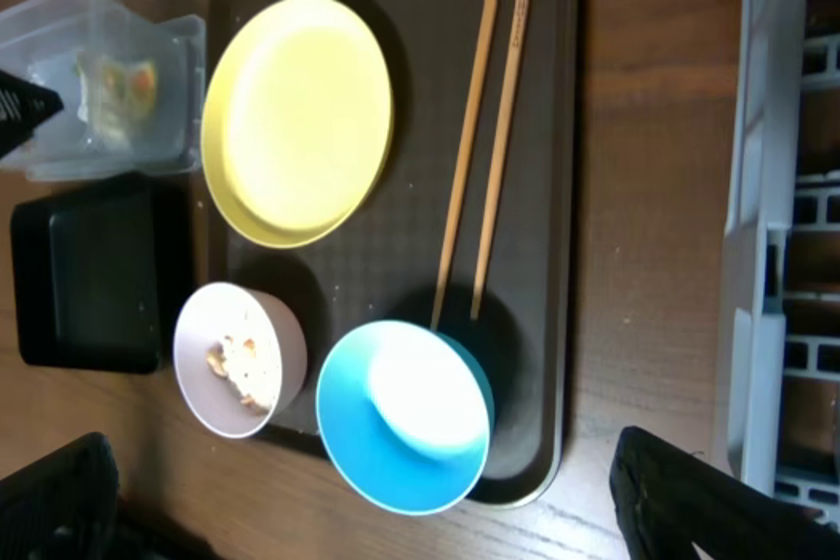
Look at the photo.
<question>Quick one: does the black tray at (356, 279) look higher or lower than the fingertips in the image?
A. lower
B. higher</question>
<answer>B</answer>
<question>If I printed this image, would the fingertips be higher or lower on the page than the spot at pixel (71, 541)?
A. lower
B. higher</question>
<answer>B</answer>
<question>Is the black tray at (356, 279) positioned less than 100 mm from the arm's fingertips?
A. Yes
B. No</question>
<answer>B</answer>
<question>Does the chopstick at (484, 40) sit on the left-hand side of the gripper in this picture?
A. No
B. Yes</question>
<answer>A</answer>
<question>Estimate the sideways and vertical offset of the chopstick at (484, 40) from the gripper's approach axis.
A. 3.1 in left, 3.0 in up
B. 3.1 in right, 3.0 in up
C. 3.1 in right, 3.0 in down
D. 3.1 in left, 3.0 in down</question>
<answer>B</answer>
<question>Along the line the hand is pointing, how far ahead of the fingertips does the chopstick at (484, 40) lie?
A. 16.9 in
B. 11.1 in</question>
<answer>B</answer>
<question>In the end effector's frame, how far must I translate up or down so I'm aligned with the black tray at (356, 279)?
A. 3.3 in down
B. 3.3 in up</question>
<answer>A</answer>
